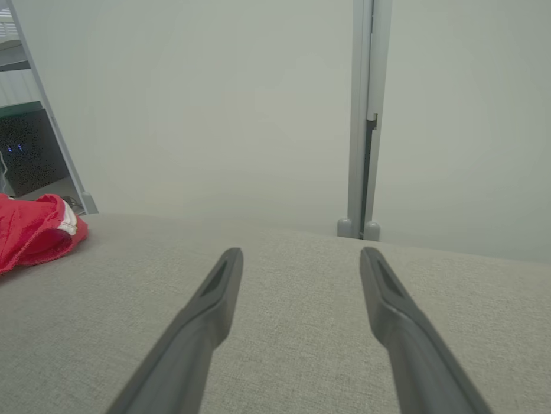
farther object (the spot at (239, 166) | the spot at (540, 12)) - the spot at (239, 166)
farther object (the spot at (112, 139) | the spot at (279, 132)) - the spot at (112, 139)
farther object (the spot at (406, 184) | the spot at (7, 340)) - the spot at (406, 184)
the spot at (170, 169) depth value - 93.2 cm
